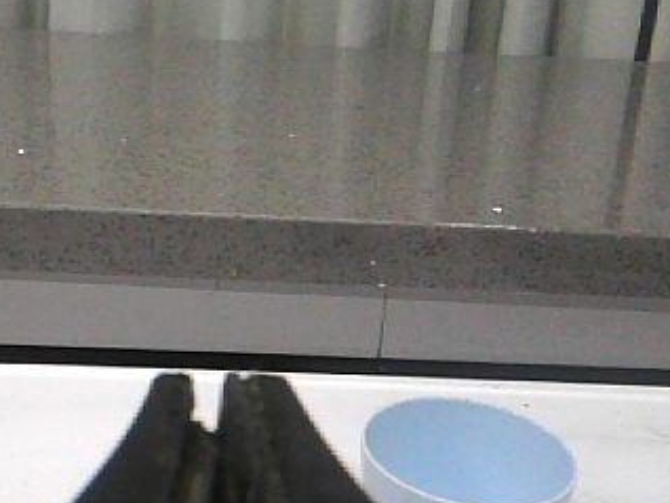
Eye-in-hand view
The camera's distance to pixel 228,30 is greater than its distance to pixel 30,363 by 43.5 cm.
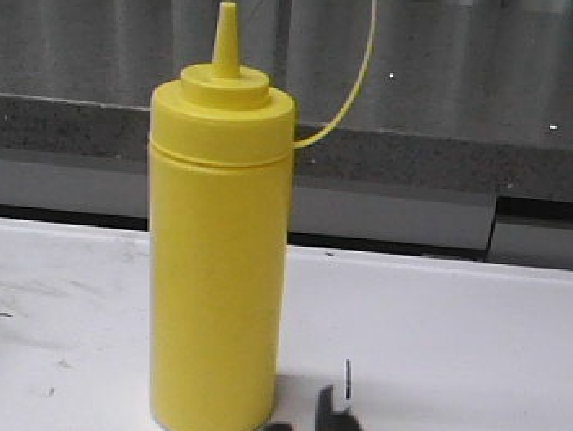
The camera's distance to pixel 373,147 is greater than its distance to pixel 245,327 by 19.7 cm.
